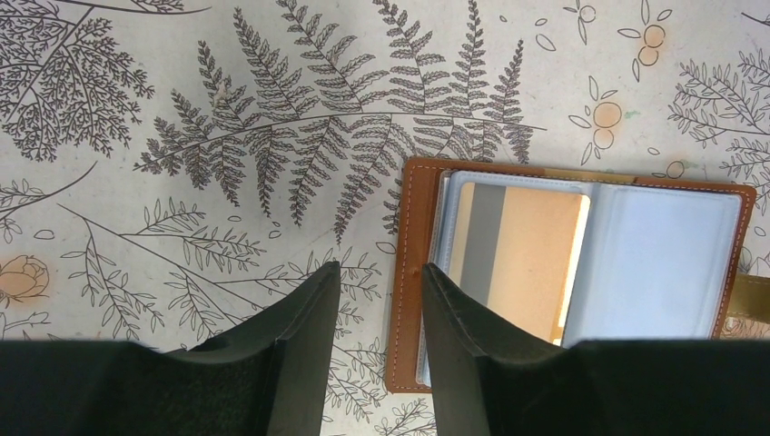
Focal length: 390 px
The lateral offset of the brown card holder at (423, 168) from the gripper fingertips is 0.017 m to the right.
